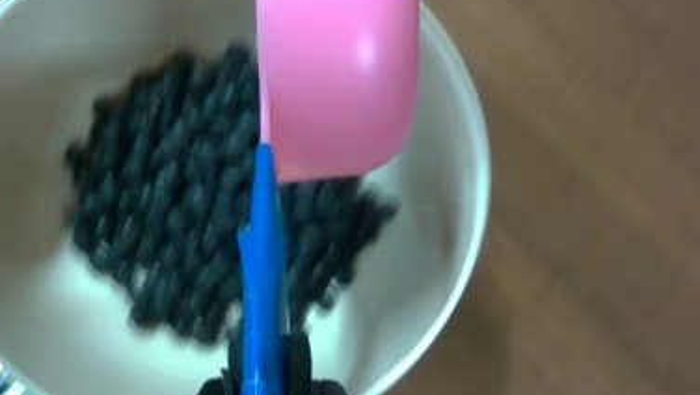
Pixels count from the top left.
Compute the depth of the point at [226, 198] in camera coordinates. 8.8 in
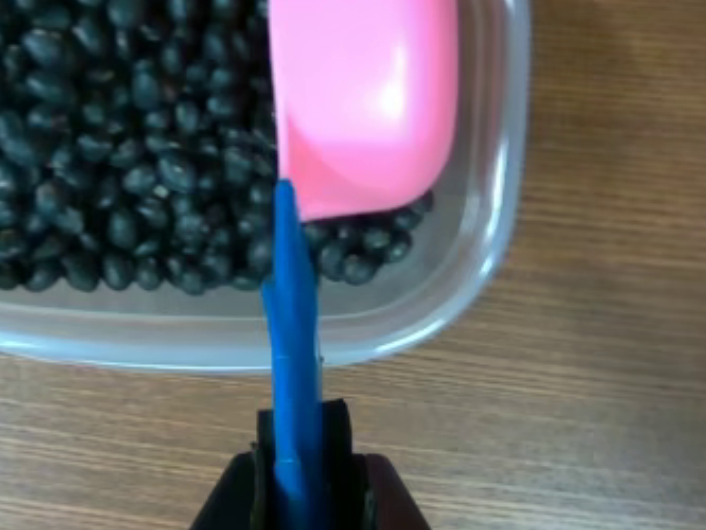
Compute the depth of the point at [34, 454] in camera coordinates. 9.0 in
